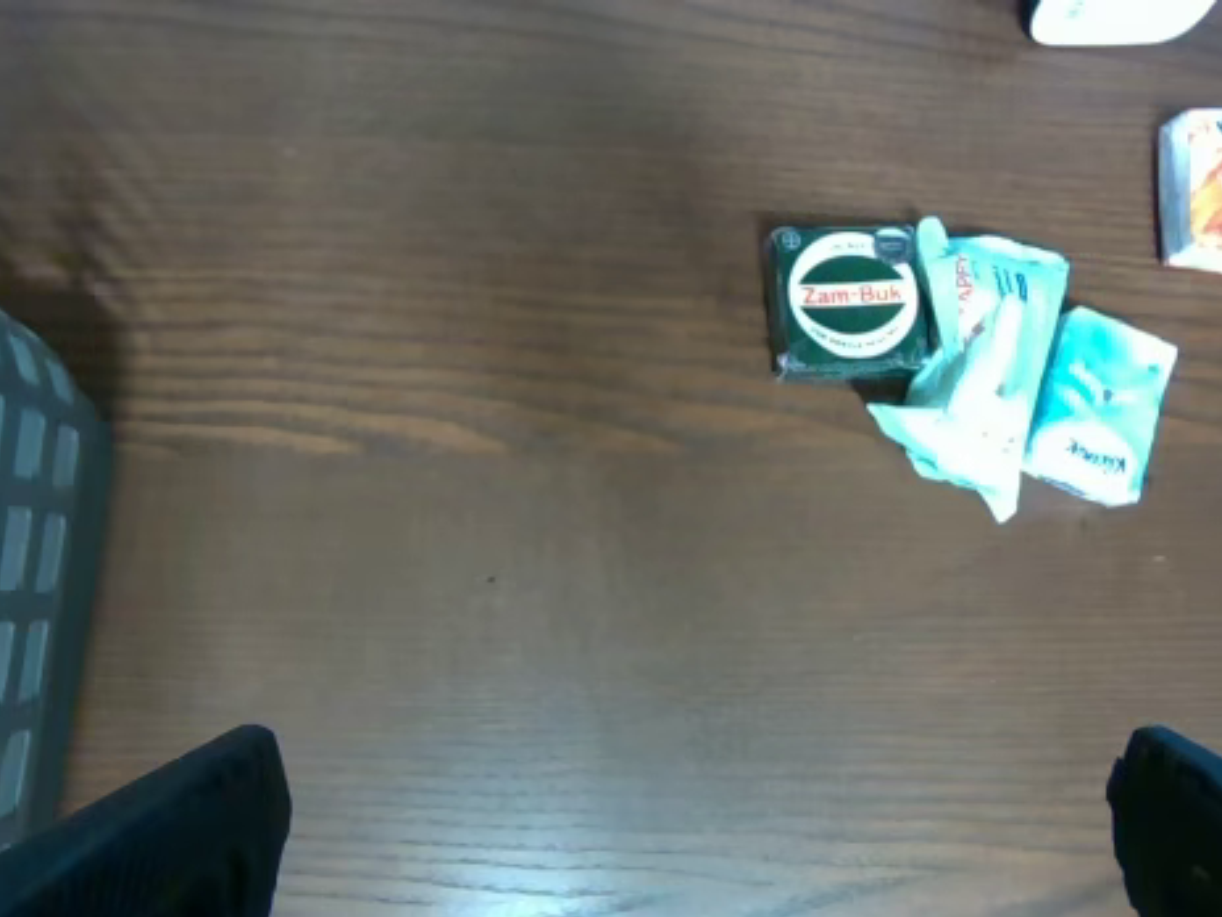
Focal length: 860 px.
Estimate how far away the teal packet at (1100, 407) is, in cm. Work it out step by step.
Actual size ~ 7.8 cm
Opposite edges: (1078, 495), (1122, 324)
Apparent size = sqrt((1122 - 1078)**2 + (495 - 324)**2) = 177 px
Depth = focal length * actual size / apparent size = 860 * 7.8 / 177 = 37.9 cm
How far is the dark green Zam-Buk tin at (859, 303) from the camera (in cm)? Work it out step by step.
Actual size ~ 6.4 cm
Opposite edges: (772, 303), (923, 303)
Apparent size = 923 - 772 = 151 px
Depth = focal length * actual size / apparent size = 860 * 6.4 / 151 = 36.5 cm
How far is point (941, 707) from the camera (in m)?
0.364
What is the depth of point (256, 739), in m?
0.090
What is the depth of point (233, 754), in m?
0.086
